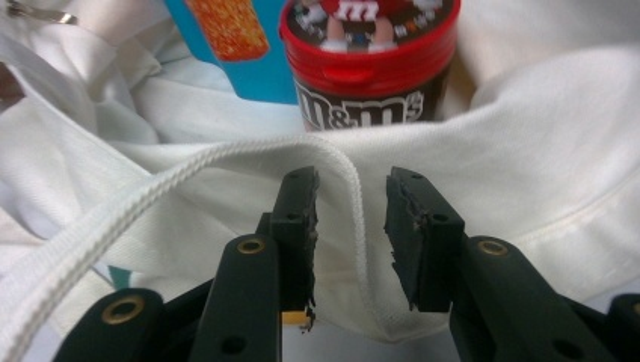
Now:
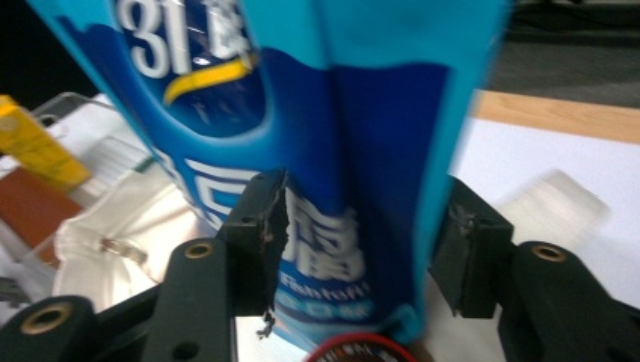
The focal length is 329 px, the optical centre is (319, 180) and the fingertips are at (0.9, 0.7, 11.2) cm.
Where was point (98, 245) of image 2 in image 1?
[4, 4]
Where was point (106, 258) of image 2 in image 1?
[20, 24]
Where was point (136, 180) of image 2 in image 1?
out of view
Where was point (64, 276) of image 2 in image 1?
out of view
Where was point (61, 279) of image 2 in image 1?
out of view
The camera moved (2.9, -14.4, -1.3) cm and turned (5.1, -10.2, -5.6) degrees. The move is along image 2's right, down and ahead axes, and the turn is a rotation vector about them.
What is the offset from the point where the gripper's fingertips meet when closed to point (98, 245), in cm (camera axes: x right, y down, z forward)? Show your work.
Match in image 1: (4, 4)
Lens distortion: small
With the camera's turn undone = (4, 4) rotated by (-5.1, 10.2, 5.6) degrees = (124, 37)
Shift in y = 37 - 245 = -208 px
Pixels from centre = 37 - 180 = -143 px
Depth = (focal length · move down - pixels from centre · move ahead) / shift = (329 · (-14.4) - (-143) · (-1.3)) / (-208) = (-4737.6 - 185.9) / (-208) = -4923.5 / (-208) = 23.7 cm
Right of the camera = (x - centre x) · depth / focal length = (98 - 319) · 23.7 / 329 = -15.9 cm
Down from the camera = (y - centre y) · depth / focal length = (245 - 180) · 23.7 / 329 = 4.7 cm
From the fingertips = (right, down, depth) - fingertips = (-15.9, 4.7, 23.7) - (0.9, 0.7, 11.2) = (-16.8, 4.0, 12.5) cm
Between the fingers? no
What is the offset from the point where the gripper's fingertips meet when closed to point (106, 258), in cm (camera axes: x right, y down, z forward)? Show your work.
Match in image 1: (20, 24)
Lens distortion: small
With the camera's turn undone = (20, 24) rotated by (-5.1, 10.2, 5.6) degrees = (133, 54)
Shift in y = 54 - 258 = -204 px
Pixels from centre = 54 - 180 = -126 px
Depth = (focal length · move down - pixels from centre · move ahead) / shift = (329 · (-14.4) - (-126) · (-1.3)) / (-204) = (-4737.6 - 163.8) / (-204) = -4901.4 / (-204) = 24.0 cm
Right of the camera ≈ -15.7 cm
Down from the camera ≈ 5.8 cm
From the fingertips = (right, down, depth) - fingertips = (-15.7, 5.8, 24.0) - (0.9, 0.7, 11.2) = (-16.6, 5.1, 12.8) cm
Between the fingers? no
